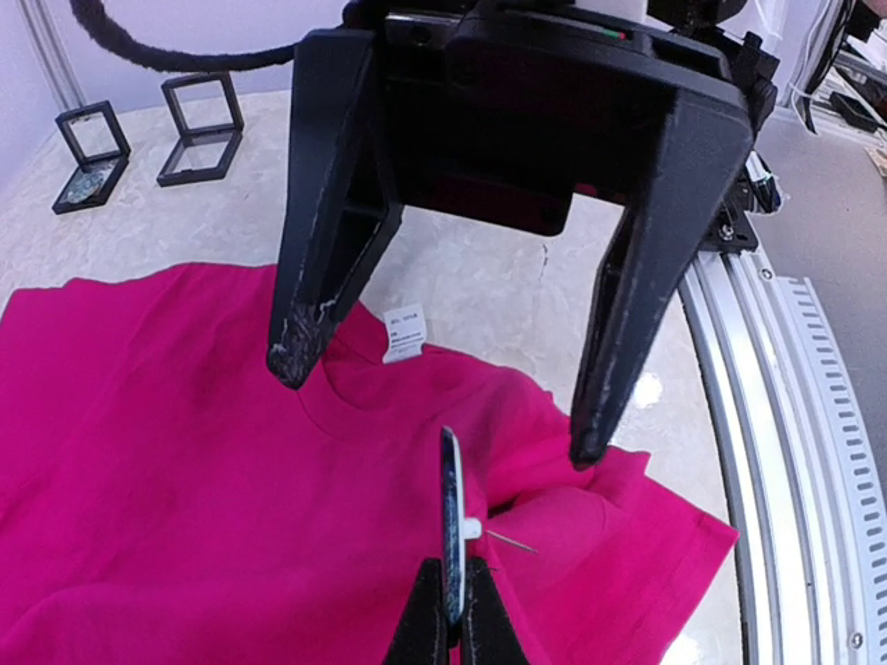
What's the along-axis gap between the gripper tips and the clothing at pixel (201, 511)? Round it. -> About 10 centimetres.
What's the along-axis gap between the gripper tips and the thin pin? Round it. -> About 8 centimetres.
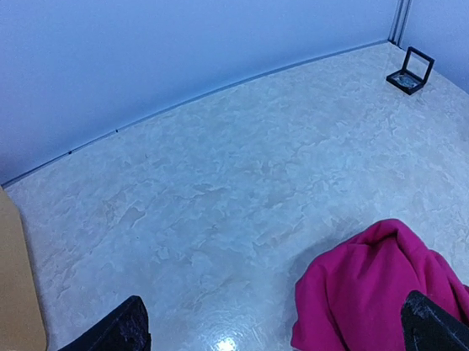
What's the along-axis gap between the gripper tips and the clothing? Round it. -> About 12 centimetres.
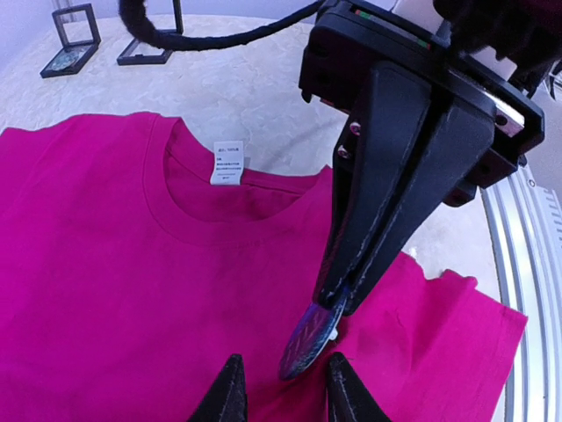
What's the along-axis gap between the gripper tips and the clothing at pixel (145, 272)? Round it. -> About 10 centimetres.
